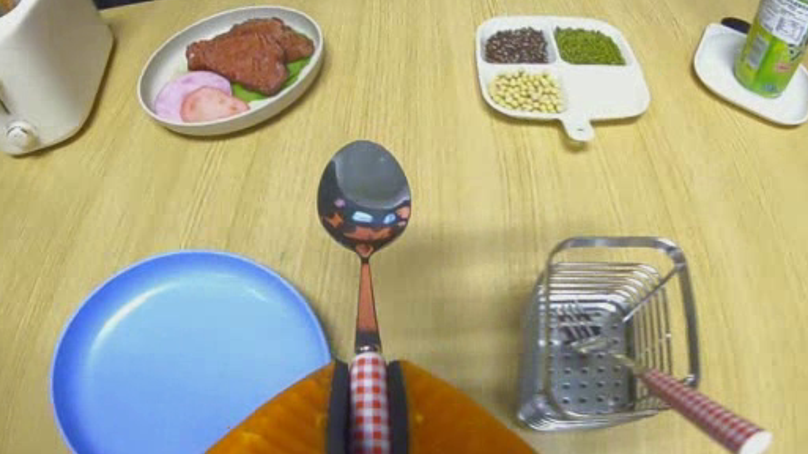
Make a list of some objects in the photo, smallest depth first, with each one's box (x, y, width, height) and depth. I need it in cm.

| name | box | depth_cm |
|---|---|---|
| metal wire basket | [517, 236, 181, 194] | 28.3 |
| white divided tray | [474, 16, 176, 126] | 41.0 |

